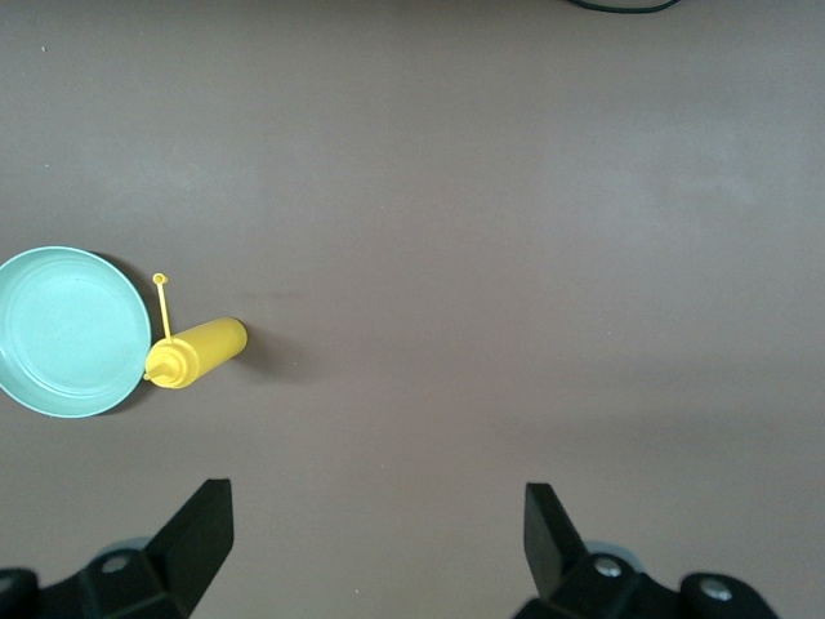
<question>how far left or right do the fingers have to go to be in line with the yellow squeeze bottle located at column 184, row 355
(in inches)</question>
<answer>left by 7.6 in</answer>
<question>how far ahead of the gripper tips is the yellow squeeze bottle located at column 184, row 355 along its axis
(in inches)</question>
<answer>11.2 in</answer>
